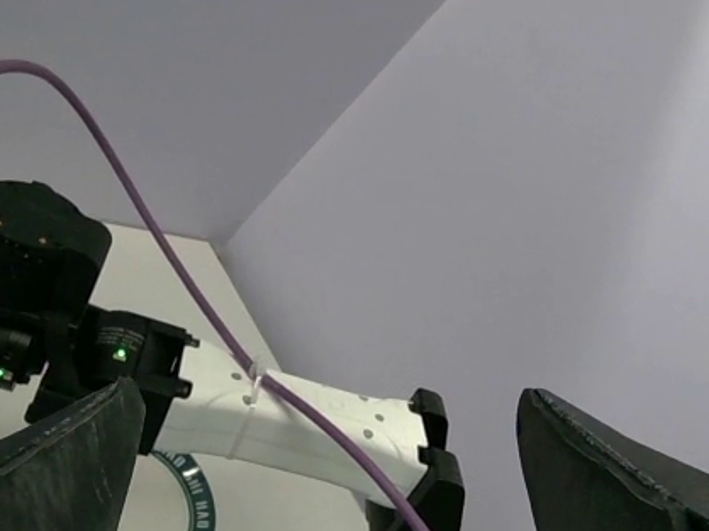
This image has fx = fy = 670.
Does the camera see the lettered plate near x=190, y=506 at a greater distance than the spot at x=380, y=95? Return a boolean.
False
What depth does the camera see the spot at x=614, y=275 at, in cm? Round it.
Its depth is about 88 centimetres.
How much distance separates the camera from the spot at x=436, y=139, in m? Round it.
Depth: 1.04 metres.
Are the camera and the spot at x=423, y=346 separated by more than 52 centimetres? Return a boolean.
True
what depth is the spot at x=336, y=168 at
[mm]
It's about 1138 millimetres away.
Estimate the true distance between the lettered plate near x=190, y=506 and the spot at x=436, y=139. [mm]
The distance is about 638 millimetres.
